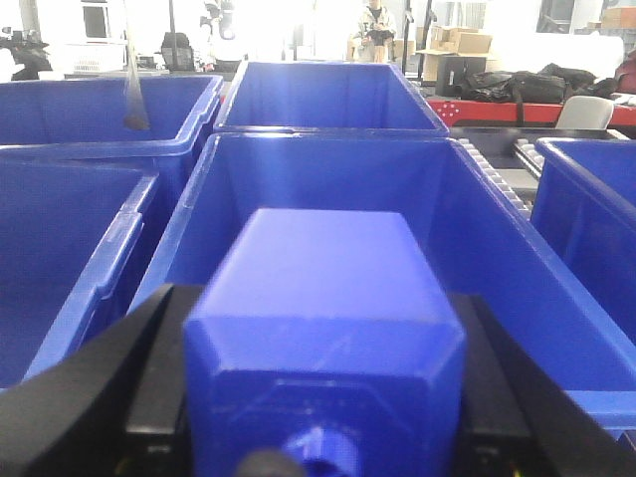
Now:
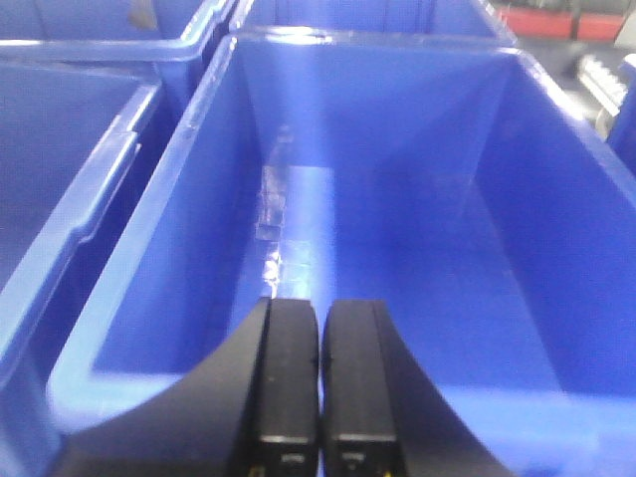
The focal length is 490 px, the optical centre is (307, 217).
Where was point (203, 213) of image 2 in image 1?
[197, 277]
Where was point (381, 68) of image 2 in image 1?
[341, 155]
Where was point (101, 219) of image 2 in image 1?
[116, 281]
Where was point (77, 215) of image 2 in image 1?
[98, 278]
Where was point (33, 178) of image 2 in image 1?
[42, 259]
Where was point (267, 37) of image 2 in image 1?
[245, 134]
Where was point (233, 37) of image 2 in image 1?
[217, 135]
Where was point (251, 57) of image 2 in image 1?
[233, 150]
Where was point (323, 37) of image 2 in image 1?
[292, 133]
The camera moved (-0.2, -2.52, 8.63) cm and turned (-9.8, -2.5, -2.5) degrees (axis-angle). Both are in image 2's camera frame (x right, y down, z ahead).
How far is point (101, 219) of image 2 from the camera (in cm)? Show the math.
In image 1: (116, 281)
Lens distortion: small
Corrected for the turn = (116, 281) rotated by (9.8, 2.5, 2.5) degrees = (141, 189)
Parallax in x = 141 - 101 = 40 px
Pixels from centre = 141 - 307 = -166 px
Depth = (focal length * move right - pixels from centre * move ahead) / parallax = (490 * (-0.2) - (-166) * 8.63) / 40 = (-98 - (-1432.58)) / 40 = 1334.58 / 40 = 33.4 cm
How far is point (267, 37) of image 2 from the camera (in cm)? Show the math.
In image 1: (245, 134)
Lens distortion: small
Corrected for the turn = (245, 134) rotated by (9.8, 2.5, 2.5) degrees = (270, 43)
Parallax in y = 43 - 37 = 6 px, too small to triangulate
Depth ≈ 56.1 cm
